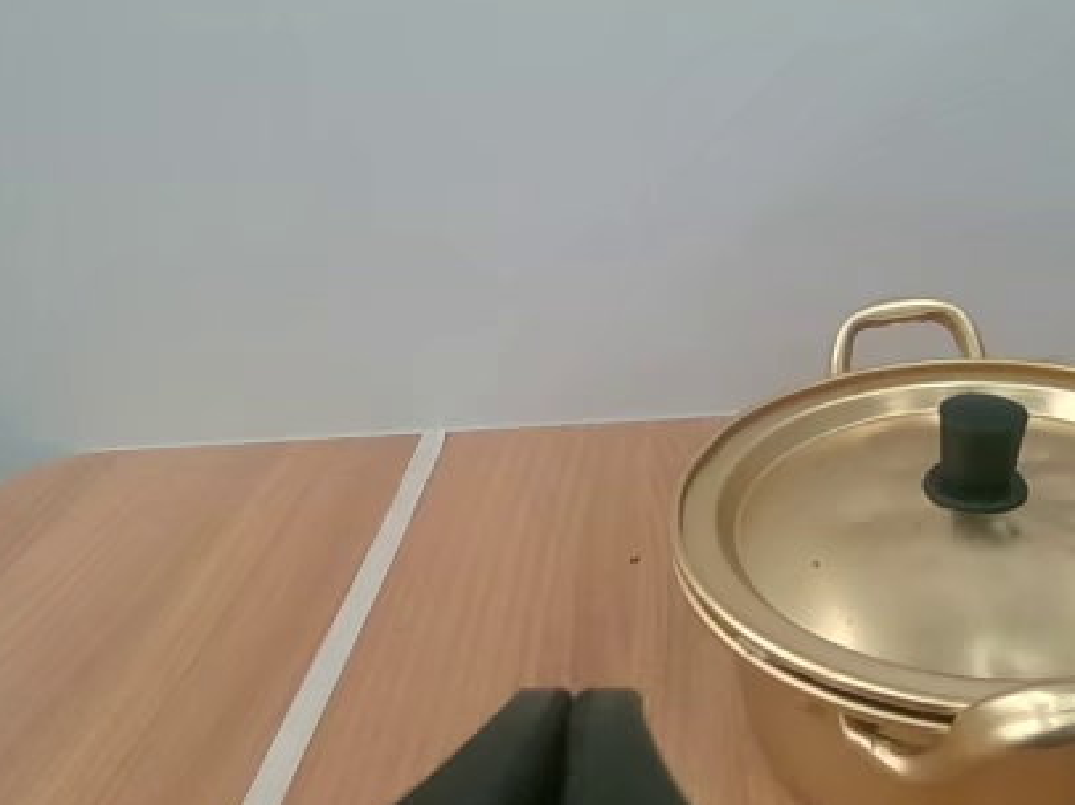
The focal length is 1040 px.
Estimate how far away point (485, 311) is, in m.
0.47
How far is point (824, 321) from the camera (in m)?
0.47
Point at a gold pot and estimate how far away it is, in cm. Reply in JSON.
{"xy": [999, 583], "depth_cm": 24.7}
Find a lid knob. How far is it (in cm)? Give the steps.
Pixel: (981, 427)
Edges: (974, 512), (978, 393)
Size in the image = sqrt((978 - 974)^2 + (512 - 393)^2) = 119 px
Real size ≈ 3.1 cm
Distance from the camera = focal length * real size / size in the image = 1040 * 3.1 / 119 = 27.1 cm
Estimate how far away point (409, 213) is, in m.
0.45
